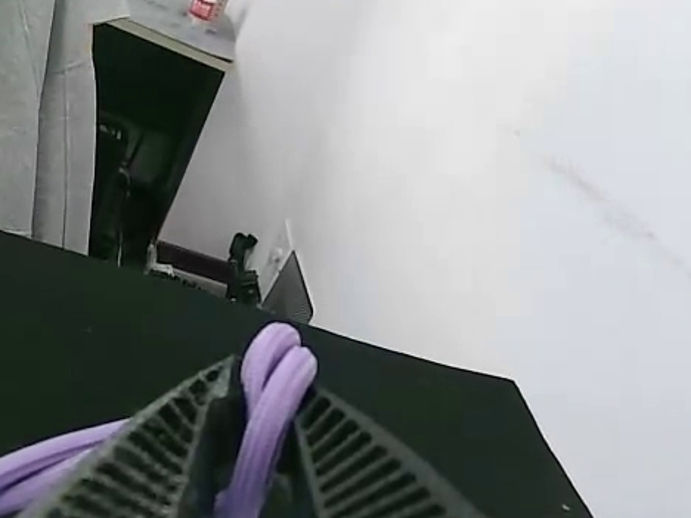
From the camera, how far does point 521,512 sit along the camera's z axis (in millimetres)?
571

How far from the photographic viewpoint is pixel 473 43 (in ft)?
4.02

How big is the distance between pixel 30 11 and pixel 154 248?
1575 mm

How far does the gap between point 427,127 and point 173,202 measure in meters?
1.11

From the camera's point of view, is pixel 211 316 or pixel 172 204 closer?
pixel 211 316

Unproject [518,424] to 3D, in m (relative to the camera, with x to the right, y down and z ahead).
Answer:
(0.175, 0.168, 0.689)

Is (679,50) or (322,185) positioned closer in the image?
(679,50)

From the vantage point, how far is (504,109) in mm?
1074

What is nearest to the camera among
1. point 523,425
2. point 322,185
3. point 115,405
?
point 115,405

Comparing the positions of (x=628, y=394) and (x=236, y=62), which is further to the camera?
(x=236, y=62)

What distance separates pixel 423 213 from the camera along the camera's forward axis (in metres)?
1.22

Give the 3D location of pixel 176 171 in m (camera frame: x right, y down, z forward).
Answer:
(-0.537, -0.277, 2.075)

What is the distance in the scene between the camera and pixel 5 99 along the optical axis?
63.0cm

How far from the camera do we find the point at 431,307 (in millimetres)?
1112

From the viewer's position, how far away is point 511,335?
0.91m

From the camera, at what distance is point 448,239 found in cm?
111.9

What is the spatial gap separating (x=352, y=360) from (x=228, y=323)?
129 millimetres

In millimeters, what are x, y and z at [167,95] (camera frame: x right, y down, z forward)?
(-532, -491, 1955)

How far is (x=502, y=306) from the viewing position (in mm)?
946

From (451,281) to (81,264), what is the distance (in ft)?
2.10

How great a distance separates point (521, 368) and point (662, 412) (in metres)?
0.21

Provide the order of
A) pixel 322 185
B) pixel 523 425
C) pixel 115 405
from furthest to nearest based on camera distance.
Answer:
pixel 322 185 > pixel 523 425 > pixel 115 405

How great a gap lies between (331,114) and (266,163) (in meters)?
0.32
